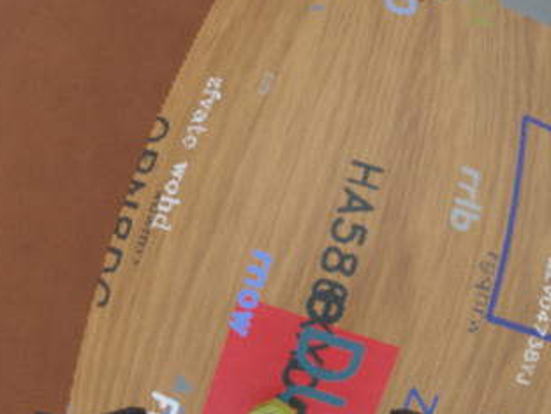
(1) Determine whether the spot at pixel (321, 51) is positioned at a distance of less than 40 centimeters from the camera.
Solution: yes
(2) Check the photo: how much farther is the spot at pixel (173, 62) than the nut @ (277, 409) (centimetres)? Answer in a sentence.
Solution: The spot at pixel (173, 62) is 60.8 centimeters farther back.
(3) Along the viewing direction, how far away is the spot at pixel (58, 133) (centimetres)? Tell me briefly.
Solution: Estimated at 49.9 centimeters.
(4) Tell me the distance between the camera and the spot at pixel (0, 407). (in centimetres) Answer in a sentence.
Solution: The spot at pixel (0, 407) sits about 44.7 centimeters away.
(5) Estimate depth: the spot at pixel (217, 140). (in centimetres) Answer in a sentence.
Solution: It's about 18.2 centimeters away.
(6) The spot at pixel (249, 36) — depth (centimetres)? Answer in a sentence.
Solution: The depth is 19.5 centimeters.
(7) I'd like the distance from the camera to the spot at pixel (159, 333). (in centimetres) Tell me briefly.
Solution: Roughly 16.5 centimeters.
